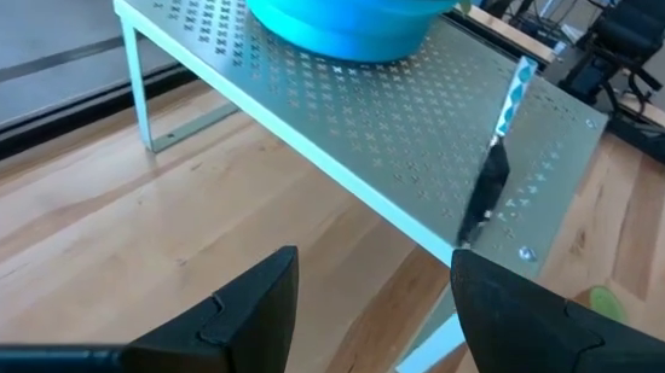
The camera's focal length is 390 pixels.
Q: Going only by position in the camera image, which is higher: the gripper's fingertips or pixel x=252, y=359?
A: the gripper's fingertips
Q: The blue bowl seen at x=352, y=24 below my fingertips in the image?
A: no
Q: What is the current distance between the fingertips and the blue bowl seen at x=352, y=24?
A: approximately 17.8 cm
